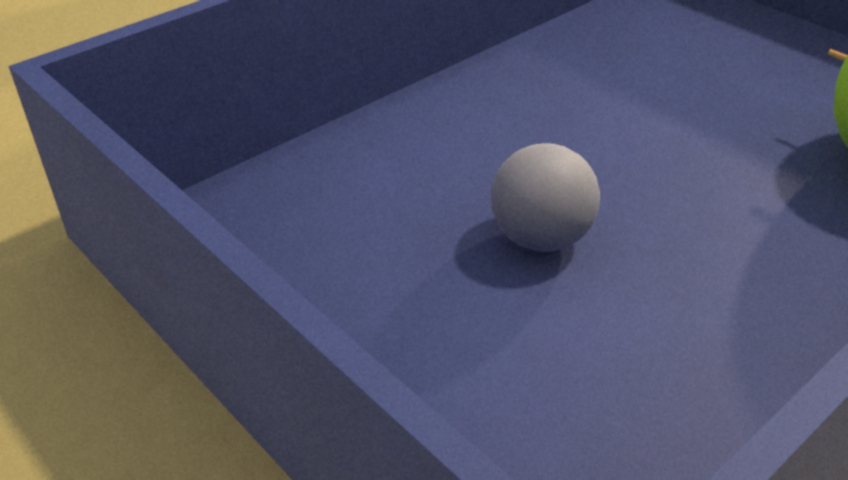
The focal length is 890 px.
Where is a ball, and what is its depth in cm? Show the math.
Pixel: (545, 197)
Edges: (507, 159), (583, 236)
Span in pixels = √((583 - 507)² + (236 - 159)²) = 108 px
True span ≈ 3.9 cm
Depth = focal length × true span / span in pixels = 890 × 3.9 / 108 = 32.1 cm
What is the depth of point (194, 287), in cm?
25.0
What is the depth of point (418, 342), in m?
0.30
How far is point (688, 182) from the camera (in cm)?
36.6
